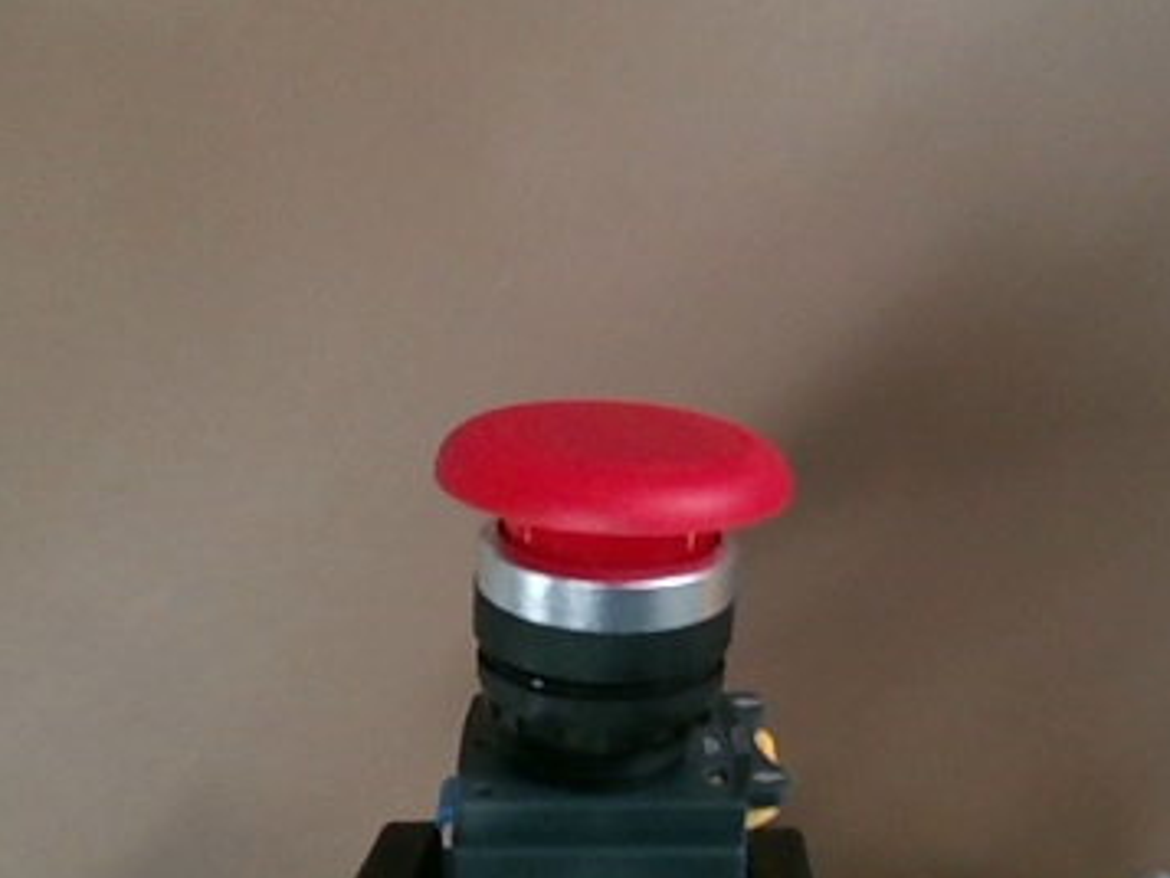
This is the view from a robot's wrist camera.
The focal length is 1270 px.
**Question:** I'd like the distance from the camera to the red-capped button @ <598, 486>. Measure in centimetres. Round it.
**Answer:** Approximately 13 cm.

